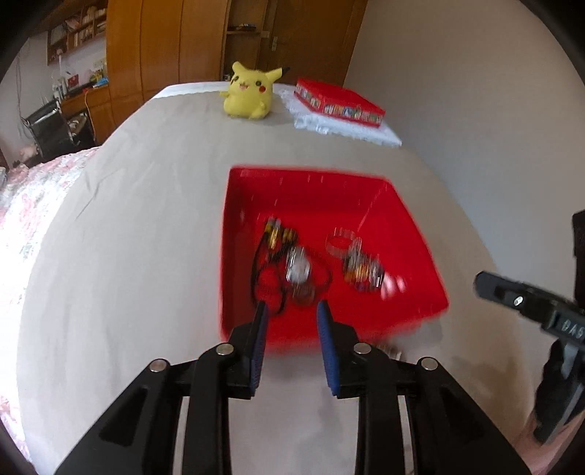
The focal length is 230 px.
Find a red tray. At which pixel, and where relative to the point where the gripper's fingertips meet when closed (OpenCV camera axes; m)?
(401, 226), offset (0.162, -0.068, 0.174)

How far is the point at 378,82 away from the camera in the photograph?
1.446 meters

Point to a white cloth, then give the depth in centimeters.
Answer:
(332, 125), 53.5 centimeters

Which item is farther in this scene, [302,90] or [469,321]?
[302,90]

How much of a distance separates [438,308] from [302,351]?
168mm

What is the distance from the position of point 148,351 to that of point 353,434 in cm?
23.6

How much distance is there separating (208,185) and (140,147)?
24.2 cm

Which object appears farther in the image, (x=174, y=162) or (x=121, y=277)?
(x=174, y=162)

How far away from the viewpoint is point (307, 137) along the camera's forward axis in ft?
1.657

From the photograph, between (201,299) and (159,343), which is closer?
(159,343)

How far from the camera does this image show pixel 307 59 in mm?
1787

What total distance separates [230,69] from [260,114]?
1.725m

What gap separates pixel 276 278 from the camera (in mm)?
269

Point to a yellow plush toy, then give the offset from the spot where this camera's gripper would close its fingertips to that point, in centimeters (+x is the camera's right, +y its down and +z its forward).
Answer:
(249, 91), offset (-10.3, -41.4, 30.5)

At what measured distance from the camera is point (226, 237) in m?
0.230

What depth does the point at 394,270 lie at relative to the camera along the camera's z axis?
30.8 centimetres

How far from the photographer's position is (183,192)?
32.3 centimetres

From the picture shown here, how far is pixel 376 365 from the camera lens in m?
0.066

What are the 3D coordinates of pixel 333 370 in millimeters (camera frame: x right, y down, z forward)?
(14, 43, 70)

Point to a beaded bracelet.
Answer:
[361, 272]

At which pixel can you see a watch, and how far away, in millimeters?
[297,268], 262 millimeters

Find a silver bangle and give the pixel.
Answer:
(342, 242)

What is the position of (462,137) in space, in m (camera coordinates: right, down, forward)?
(0.911, -0.596, 0.834)
